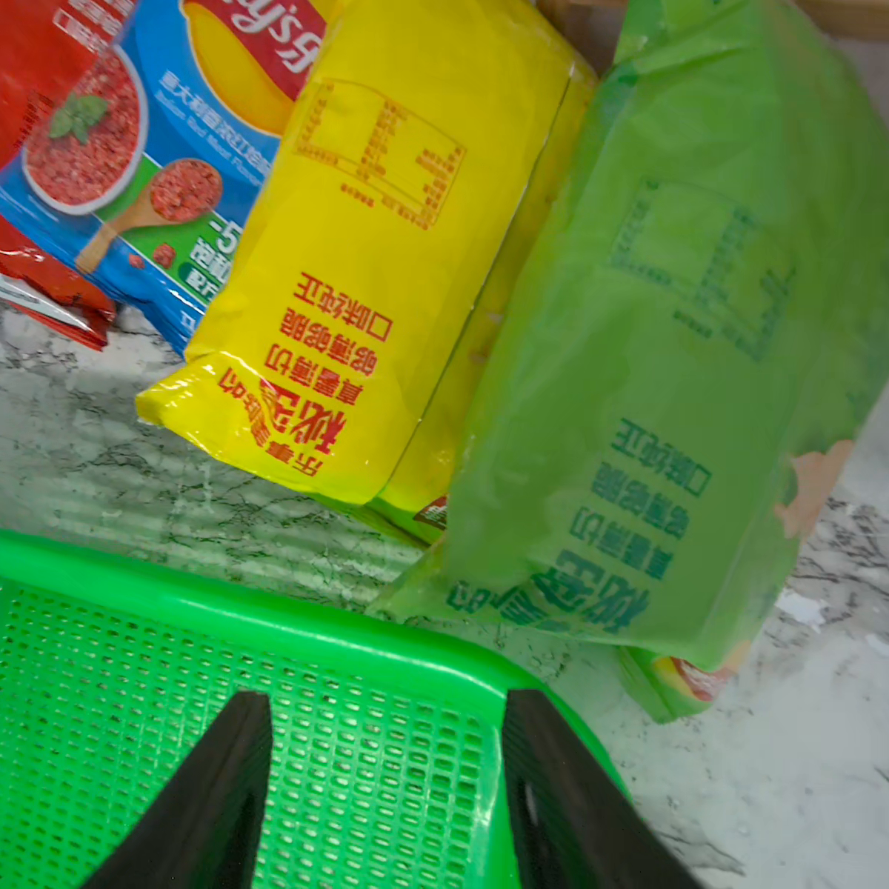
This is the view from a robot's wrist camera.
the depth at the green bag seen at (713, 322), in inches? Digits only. 4.9
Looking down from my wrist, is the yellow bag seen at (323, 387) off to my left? yes
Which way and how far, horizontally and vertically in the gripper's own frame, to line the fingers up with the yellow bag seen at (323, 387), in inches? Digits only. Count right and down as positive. [-0.7, -1.2]
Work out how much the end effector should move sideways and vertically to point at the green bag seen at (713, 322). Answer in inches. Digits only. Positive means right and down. [3.3, -2.2]
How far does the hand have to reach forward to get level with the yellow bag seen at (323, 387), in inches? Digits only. 3.5
